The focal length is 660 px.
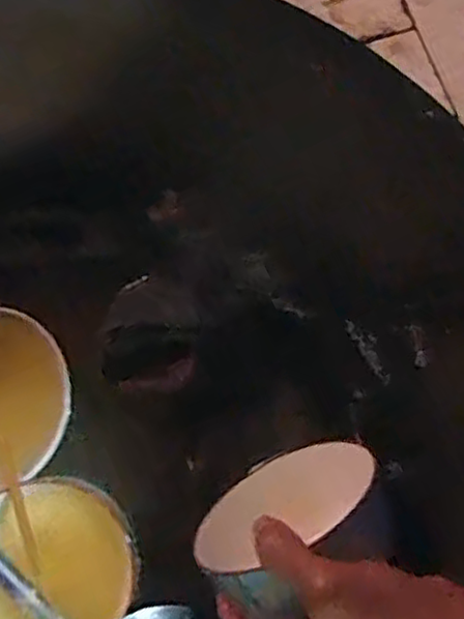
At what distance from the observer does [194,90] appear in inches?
19.70

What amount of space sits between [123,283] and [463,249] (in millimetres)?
266

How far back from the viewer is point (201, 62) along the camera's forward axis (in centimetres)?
48.9

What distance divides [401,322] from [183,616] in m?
0.245

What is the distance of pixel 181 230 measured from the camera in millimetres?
539

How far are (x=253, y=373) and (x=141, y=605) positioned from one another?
16.7cm

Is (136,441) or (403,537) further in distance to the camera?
(136,441)

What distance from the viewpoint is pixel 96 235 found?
54.8 centimetres

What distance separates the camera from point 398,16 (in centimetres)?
44.1

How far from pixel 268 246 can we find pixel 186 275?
7.1cm

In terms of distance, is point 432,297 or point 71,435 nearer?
point 432,297

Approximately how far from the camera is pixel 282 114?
49.7cm

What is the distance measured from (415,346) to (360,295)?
0.056 metres

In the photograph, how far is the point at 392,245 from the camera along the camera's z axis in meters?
0.485

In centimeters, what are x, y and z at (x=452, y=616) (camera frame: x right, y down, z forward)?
(11.0, 14.8, 34.6)

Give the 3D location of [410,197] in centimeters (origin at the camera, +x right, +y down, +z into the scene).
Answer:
(13.4, -8.5, 47.7)

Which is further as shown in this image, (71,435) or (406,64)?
(71,435)

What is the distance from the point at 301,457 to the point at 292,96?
0.266 metres

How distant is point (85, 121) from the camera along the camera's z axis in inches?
20.58

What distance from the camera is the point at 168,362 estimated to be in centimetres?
51.0

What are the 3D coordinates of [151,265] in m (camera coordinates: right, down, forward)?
(-0.063, -0.039, 0.544)
